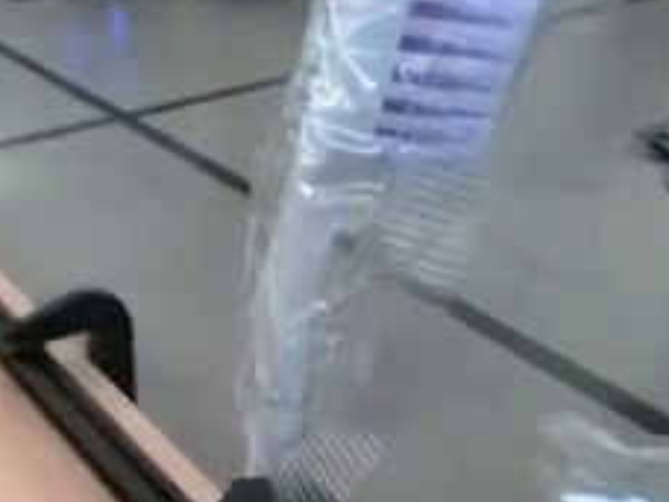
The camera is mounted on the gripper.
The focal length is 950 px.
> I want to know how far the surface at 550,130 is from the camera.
3.34 meters
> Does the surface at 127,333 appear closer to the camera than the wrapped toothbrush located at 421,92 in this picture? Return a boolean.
false
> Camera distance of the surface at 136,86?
3.58 meters
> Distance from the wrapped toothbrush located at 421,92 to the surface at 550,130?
3.33 meters
